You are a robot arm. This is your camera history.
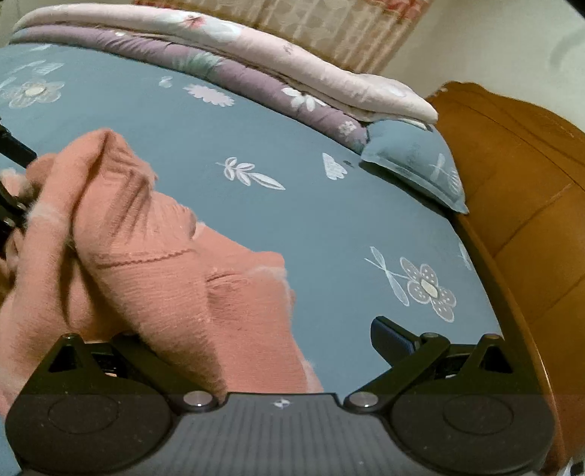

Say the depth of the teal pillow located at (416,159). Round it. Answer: 78 centimetres.
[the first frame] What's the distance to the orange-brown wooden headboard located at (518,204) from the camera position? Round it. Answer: 65 centimetres.
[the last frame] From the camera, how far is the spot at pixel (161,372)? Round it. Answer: 6 centimetres.
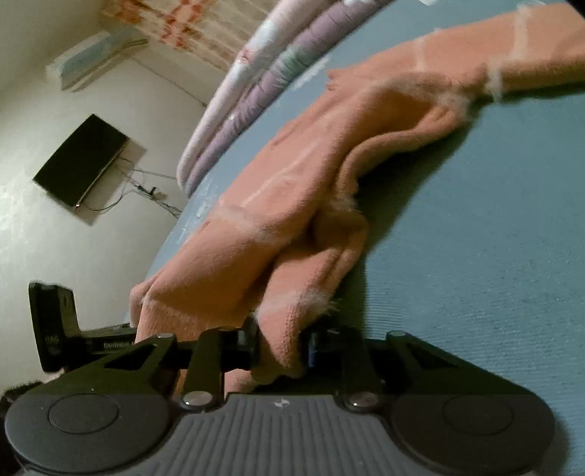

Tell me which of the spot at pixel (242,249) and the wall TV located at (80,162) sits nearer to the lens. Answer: The spot at pixel (242,249).
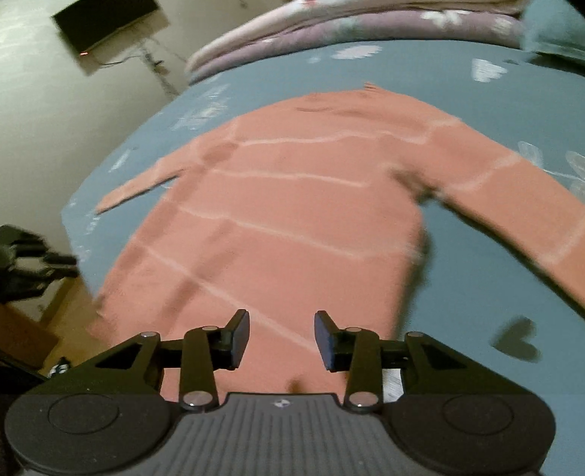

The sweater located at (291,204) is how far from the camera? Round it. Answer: 32 centimetres.
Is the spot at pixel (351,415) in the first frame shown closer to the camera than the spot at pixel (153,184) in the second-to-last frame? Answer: Yep.
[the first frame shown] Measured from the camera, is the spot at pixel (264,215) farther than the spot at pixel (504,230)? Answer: Nope.
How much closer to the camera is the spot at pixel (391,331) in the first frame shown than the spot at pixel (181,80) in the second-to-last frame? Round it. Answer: 233 centimetres.
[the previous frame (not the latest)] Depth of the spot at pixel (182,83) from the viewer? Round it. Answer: 243 centimetres.
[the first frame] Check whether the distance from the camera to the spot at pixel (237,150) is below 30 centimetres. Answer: Nope.
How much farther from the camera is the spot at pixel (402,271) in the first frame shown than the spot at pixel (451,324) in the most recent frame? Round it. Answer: 31 centimetres.
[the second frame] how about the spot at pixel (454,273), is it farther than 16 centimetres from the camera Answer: Nope.
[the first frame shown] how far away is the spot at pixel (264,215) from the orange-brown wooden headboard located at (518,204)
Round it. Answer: 78 centimetres.
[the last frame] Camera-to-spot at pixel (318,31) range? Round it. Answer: 76 centimetres.
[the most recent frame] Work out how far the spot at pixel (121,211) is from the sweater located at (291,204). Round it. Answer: 45 centimetres.
